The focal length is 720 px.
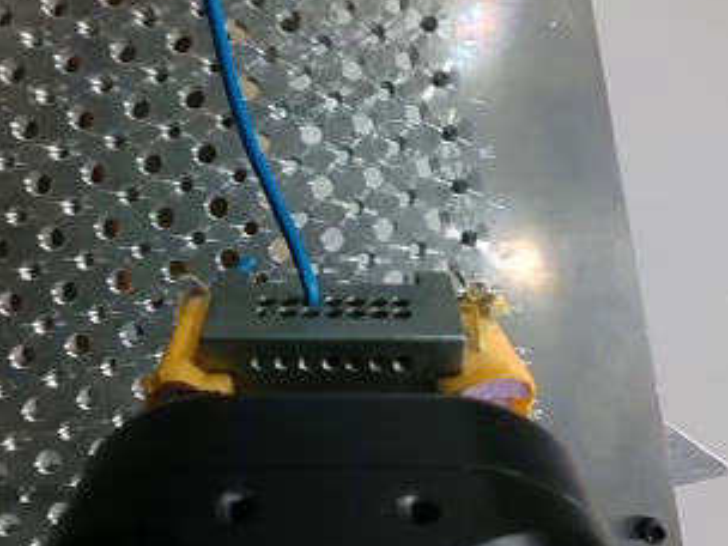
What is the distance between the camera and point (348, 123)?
266 mm

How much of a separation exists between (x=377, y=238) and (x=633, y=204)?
0.344 ft

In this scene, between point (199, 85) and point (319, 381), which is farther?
point (199, 85)

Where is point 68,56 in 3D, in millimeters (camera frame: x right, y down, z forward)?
(-106, -78, 254)

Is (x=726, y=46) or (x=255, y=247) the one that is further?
(x=726, y=46)

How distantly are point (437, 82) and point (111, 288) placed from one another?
14.3 centimetres

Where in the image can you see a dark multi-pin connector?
(329,324)

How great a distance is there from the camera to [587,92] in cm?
27.6

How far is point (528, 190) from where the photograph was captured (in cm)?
27.6

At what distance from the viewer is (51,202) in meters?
0.255

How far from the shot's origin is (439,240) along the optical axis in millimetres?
273

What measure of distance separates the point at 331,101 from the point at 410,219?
0.173 feet

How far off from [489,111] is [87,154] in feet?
0.489

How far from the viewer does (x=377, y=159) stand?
0.880ft

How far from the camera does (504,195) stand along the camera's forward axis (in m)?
0.275

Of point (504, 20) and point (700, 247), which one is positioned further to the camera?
point (700, 247)

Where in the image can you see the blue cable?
(259, 161)

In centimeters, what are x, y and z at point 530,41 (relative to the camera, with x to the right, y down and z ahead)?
(6.2, -8.6, 27.3)

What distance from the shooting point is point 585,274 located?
0.281 meters
